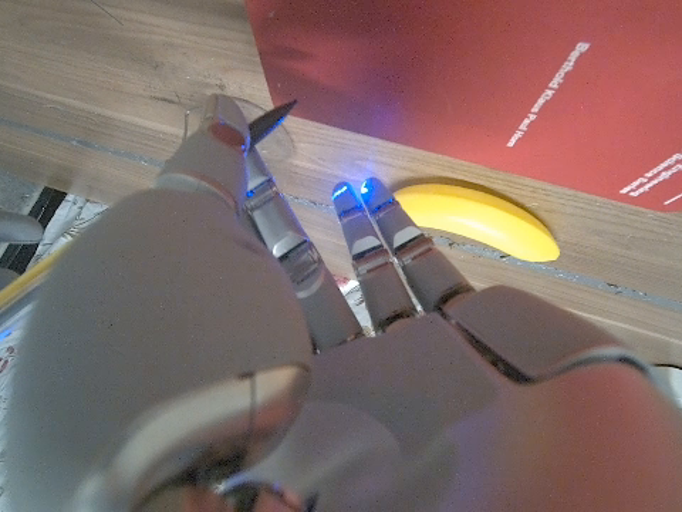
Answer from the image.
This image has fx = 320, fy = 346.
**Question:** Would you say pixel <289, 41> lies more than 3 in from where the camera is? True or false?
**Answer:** true

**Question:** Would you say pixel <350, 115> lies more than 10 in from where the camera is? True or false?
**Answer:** false

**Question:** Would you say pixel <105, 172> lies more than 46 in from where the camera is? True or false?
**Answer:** false

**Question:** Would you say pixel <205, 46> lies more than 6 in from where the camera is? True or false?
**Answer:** true

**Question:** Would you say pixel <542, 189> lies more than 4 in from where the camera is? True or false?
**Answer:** true

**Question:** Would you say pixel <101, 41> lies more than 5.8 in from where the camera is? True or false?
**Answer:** true

